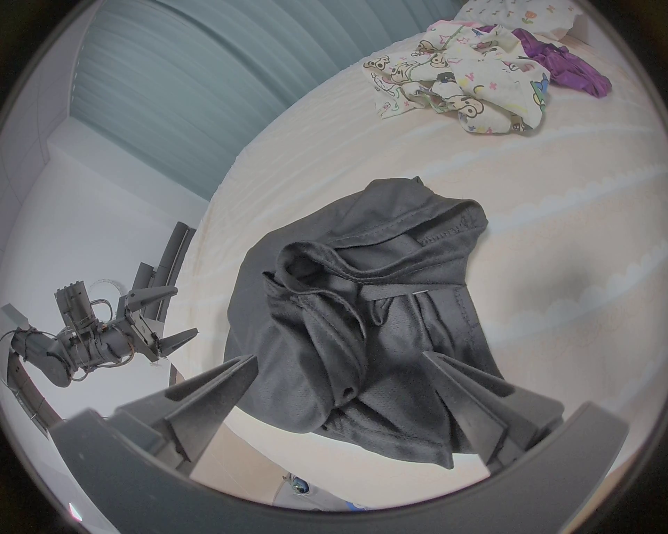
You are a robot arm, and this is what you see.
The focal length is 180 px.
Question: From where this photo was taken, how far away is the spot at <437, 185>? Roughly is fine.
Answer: Estimated at 15cm.

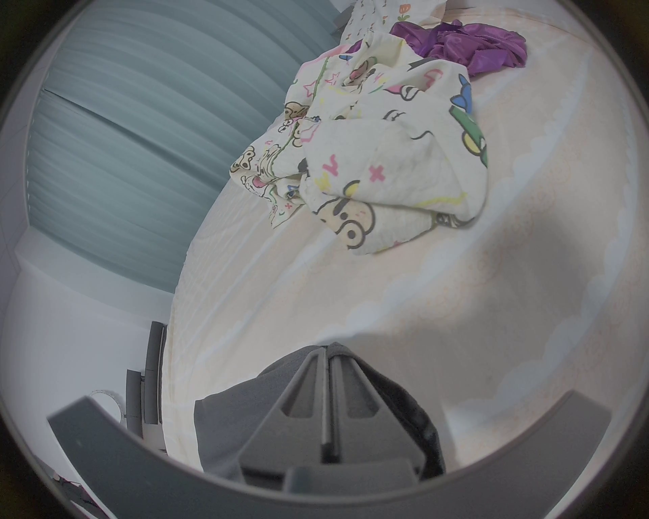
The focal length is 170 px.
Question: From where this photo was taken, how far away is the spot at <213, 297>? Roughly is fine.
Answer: Estimated at 32cm.

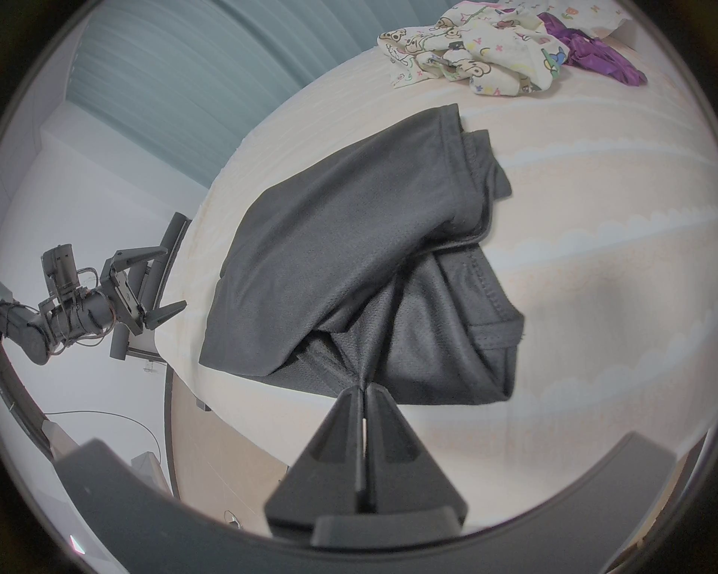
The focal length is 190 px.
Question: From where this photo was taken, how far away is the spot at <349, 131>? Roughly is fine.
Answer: Estimated at 23cm.

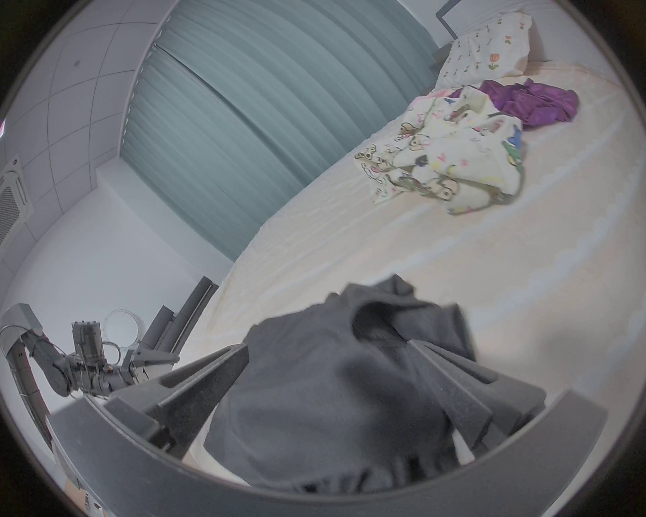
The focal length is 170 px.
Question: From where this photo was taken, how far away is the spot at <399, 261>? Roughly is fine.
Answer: Estimated at 18cm.

